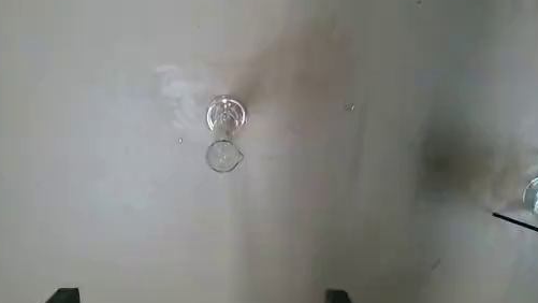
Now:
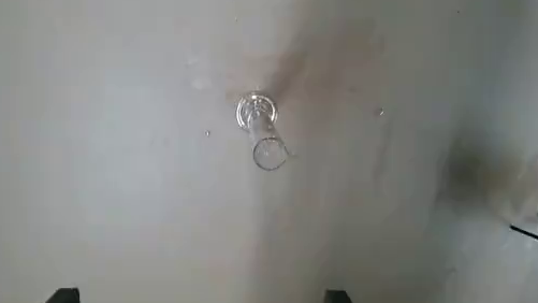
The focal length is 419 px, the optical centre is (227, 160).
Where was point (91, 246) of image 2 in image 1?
[77, 258]
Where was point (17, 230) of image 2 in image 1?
[3, 246]
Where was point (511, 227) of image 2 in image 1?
[494, 214]
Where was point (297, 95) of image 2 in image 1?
[268, 96]
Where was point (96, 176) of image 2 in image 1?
[76, 189]
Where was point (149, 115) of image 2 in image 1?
[123, 125]
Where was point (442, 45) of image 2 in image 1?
[408, 37]
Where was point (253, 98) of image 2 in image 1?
[224, 102]
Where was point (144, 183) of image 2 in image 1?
[123, 192]
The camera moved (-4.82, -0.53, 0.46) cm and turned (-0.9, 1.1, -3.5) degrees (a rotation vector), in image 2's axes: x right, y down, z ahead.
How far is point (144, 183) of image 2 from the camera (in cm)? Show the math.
In image 1: (123, 192)
Lens distortion: small
Corrected for the turn = (123, 192) rotated by (0.9, -1.1, 3.5) degrees = (113, 179)
Disparity in x = 113 − 144 = -31 px
Pixels from centre = 113 − 227 = -114 px
Depth = (focal length × move right − pixels from centre × move ahead) ÷ disparity = (419 × (-4.82) − (-114) × 0.46) ÷ (-31) = (-2019.58 − (-52.44)) ÷ (-31) = -1967.14 ÷ (-31) = 63.5 cm
